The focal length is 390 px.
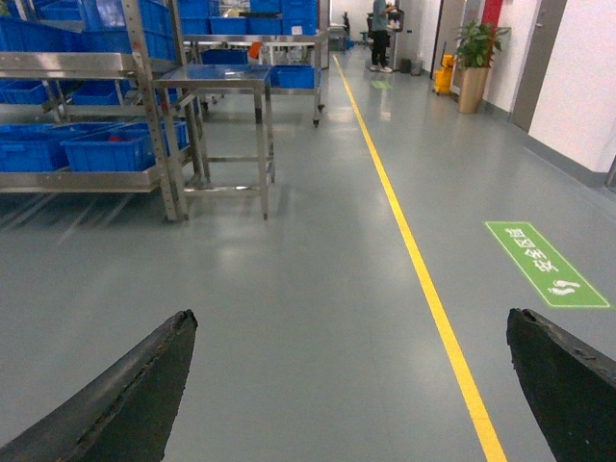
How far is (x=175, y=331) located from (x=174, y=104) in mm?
2212

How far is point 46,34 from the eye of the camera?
75.96 inches

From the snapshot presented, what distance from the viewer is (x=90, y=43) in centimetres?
206.6

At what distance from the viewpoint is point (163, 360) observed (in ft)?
0.26

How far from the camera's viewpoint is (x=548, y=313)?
1607mm

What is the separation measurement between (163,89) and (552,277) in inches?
82.20

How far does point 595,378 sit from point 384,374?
1.33m

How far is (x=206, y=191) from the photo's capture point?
7.181 feet

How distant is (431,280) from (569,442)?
178.7 centimetres

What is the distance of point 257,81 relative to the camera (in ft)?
6.18

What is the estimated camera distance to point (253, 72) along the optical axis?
6.845 feet

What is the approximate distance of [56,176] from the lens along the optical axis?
6.348ft

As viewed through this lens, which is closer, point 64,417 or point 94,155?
point 64,417

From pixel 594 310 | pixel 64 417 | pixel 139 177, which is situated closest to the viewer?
pixel 64 417

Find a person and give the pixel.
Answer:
[380, 29]

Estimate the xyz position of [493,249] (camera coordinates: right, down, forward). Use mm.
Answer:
(942, 55, 2030)

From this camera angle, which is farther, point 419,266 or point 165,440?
point 419,266

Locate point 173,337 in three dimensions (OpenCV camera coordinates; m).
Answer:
(-0.031, 0.022, 0.085)
